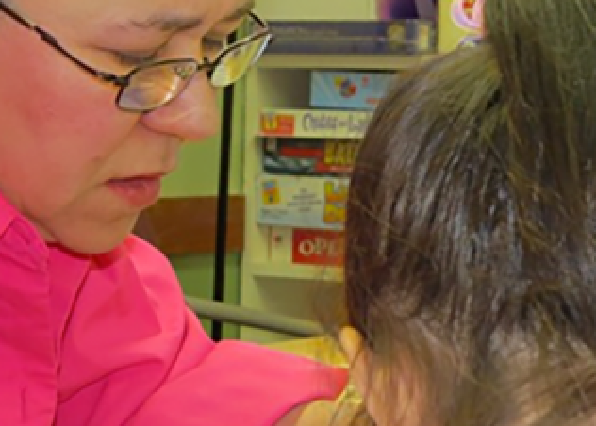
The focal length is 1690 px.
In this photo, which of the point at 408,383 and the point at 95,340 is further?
the point at 95,340

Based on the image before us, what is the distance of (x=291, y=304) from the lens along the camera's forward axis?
2.96 meters

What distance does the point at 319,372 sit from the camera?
1.34 m

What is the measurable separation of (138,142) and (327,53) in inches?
61.4

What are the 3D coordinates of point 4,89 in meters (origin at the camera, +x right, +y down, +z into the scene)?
(-0.20, -0.08, 1.13)

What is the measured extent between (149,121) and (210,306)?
0.58m

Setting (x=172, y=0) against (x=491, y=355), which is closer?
(x=491, y=355)

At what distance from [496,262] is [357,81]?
1982 mm

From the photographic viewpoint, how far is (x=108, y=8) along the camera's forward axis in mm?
1100

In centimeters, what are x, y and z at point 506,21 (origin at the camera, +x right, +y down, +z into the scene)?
(10, -9, 83)

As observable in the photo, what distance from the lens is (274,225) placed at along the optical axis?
2.85m

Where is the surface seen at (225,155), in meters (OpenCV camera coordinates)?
(-0.12, -0.09, 2.77)

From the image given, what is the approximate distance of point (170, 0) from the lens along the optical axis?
1106mm

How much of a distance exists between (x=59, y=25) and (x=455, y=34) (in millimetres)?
1548

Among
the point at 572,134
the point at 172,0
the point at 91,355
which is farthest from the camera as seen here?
the point at 91,355

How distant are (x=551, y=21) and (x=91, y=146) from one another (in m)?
0.42

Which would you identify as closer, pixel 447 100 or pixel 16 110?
pixel 447 100

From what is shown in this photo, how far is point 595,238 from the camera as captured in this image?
30.8 inches

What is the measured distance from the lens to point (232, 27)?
47.3 inches

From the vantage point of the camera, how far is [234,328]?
2.97m

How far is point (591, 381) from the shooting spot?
80cm

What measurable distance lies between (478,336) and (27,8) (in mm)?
436

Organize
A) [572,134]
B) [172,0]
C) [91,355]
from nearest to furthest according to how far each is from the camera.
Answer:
[572,134] < [172,0] < [91,355]
